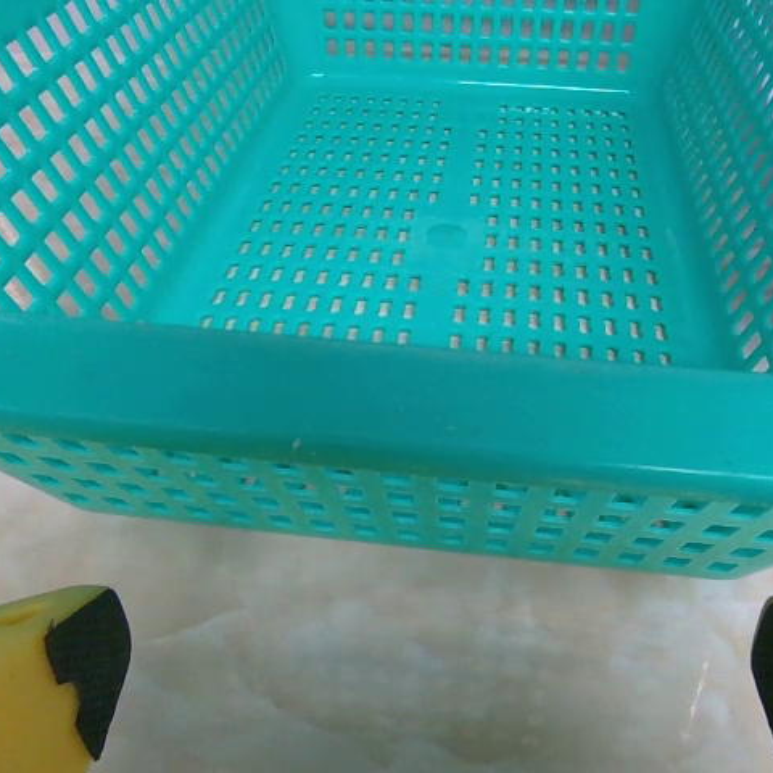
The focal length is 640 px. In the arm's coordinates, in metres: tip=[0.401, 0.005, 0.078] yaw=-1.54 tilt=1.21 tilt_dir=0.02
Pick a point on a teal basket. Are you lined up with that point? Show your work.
Teal basket: pixel (549, 281)
Where the gripper would land if lowered vertically: (439, 623)
Error right in the image: about 0.043 m
Error up in the image: about 0.159 m
Image right, in the arm's axes = (cos(yaw), sin(yaw)) = (cos(-1.54), sin(-1.54)) = (0.031, -1.000)
Image up, in the arm's axes = (-sin(yaw), cos(yaw)) = (1.000, 0.031)
Move = error right * image right + error up * image up = 0.043 * (0.031, -1.000) + 0.159 * (1.000, 0.031) = (0.160, -0.038) m
Goal = tip + move = (0.401, 0.005) + (0.160, -0.038) = (0.561, -0.033) m
Distance to move = sqrt(0.160^2 + (-0.038)^2) = 0.164 m
Lined up (within 0.02 m)? 0.164 >= 0.02, so no
